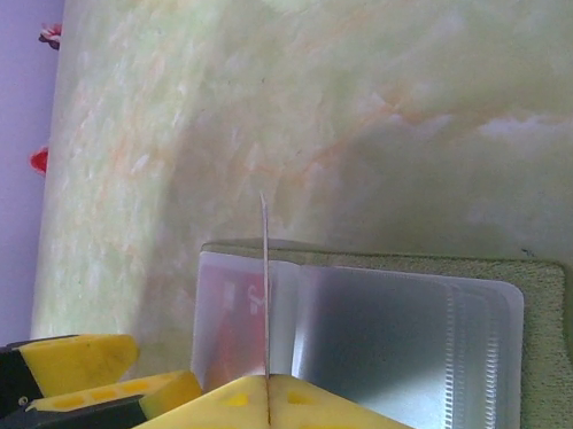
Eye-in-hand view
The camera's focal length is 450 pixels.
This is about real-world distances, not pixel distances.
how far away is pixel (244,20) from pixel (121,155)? 15.8 cm
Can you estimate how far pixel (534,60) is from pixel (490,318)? 6.2 cm
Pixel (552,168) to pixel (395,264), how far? 4.4 cm
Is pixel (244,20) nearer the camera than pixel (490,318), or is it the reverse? pixel (490,318)
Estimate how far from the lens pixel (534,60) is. 10.9 cm
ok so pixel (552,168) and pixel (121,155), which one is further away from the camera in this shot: pixel (121,155)
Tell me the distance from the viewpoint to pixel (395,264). 12.6 cm
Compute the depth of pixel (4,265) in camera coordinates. 56.6 cm
